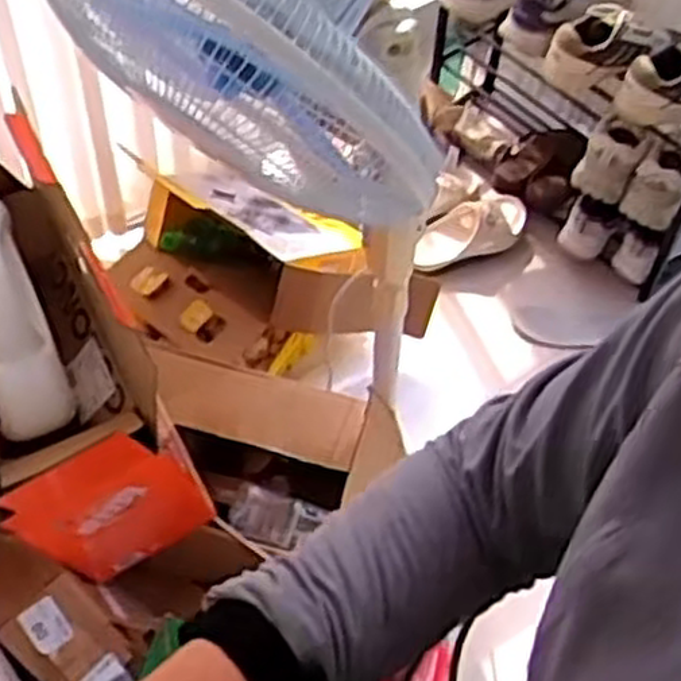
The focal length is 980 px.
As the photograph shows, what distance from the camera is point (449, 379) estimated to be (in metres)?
1.652

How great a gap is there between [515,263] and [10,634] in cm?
107.4

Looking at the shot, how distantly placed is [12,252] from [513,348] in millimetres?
978

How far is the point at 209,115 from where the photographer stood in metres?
1.024

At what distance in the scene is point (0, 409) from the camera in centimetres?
102.8

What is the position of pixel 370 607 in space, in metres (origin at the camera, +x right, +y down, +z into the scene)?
(0.012, 0.106, 0.394)

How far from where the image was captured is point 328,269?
1.519 meters

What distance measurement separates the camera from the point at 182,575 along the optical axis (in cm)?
128.6

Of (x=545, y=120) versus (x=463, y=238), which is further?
(x=545, y=120)

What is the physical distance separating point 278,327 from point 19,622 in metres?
0.638

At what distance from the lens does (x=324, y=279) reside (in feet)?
5.000

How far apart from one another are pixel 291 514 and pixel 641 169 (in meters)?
0.839

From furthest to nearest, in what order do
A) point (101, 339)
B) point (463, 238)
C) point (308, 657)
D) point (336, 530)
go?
point (463, 238)
point (101, 339)
point (336, 530)
point (308, 657)

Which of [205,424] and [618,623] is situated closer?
[618,623]

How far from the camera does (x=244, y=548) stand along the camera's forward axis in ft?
4.081

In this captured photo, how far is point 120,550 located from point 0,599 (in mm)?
143

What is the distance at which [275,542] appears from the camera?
1.254 meters

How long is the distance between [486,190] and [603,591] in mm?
1638

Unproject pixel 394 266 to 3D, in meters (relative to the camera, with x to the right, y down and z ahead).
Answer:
(0.064, -0.088, 1.156)

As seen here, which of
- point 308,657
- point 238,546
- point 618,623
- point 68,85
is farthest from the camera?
point 68,85

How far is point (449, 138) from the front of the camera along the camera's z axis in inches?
78.37

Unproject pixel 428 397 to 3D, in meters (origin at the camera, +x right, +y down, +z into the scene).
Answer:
(0.147, 0.094, 1.642)

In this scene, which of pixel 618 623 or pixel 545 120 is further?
pixel 545 120
